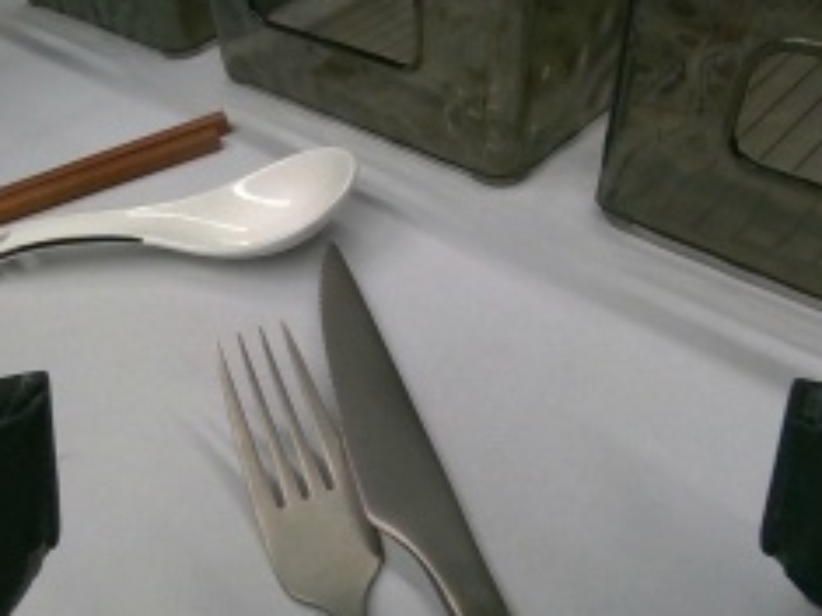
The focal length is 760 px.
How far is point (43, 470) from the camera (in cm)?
7.9
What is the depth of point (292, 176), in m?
0.23
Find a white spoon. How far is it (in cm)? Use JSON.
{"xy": [243, 222], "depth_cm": 22.8}
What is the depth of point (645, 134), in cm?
19.8
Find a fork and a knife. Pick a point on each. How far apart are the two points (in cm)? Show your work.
Fork: at (320, 537), depth ≈ 16.2 cm
Knife: at (411, 505), depth ≈ 16.2 cm
Offset in the image plane ≈ 2.0 cm
Depth offset = 16.2 - 16.2 = 0.0 cm
Total distance = √(offset in the image plane² + depth offset²) = √(2.0² + 0.0²) = 2.0 cm
